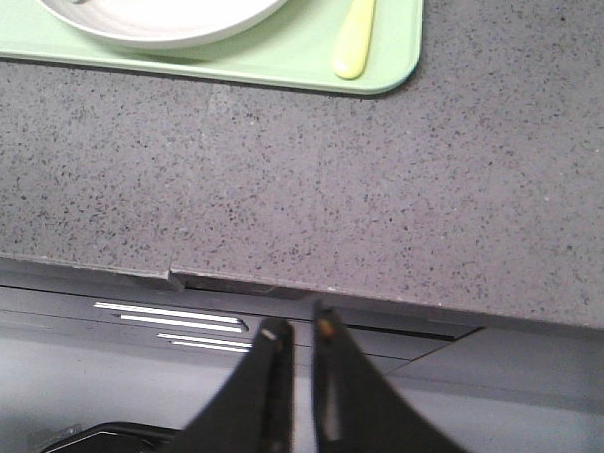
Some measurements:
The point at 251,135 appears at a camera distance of 12.6 in.
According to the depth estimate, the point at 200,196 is 12.0 in from the camera.
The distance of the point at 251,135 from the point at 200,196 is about 2.1 in.
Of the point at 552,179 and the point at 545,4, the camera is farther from the point at 545,4.
